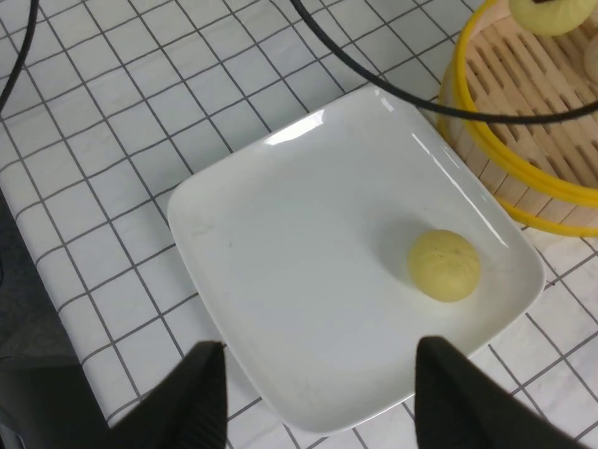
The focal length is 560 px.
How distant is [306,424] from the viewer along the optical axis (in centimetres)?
39.9

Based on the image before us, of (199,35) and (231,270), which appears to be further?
(199,35)

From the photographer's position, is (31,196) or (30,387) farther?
(30,387)

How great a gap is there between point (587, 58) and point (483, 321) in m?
0.25

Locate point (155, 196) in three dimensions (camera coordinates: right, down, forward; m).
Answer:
(-0.125, -0.025, 0.490)

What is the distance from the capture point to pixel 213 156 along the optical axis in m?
0.51

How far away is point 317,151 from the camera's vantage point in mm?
499

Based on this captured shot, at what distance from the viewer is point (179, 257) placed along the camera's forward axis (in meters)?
0.47

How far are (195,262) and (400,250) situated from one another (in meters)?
0.17

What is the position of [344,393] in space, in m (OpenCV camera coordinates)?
(0.033, 0.123, 0.410)

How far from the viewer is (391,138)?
501 millimetres

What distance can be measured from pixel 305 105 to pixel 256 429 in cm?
28.9

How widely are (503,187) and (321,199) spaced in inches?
5.74

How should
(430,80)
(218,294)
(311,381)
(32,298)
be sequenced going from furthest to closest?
(32,298) > (430,80) > (218,294) > (311,381)

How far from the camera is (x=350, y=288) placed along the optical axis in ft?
1.46

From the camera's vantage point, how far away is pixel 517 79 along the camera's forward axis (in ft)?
1.65

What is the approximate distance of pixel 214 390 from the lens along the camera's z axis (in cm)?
10.6

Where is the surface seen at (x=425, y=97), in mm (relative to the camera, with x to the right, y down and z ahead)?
(118, -118, 528)

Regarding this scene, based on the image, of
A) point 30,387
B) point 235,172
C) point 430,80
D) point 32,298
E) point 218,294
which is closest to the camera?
point 218,294

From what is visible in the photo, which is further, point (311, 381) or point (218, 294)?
point (218, 294)

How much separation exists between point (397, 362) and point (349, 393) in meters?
0.04

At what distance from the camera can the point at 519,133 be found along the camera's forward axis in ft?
1.57

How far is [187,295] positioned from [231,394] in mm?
87
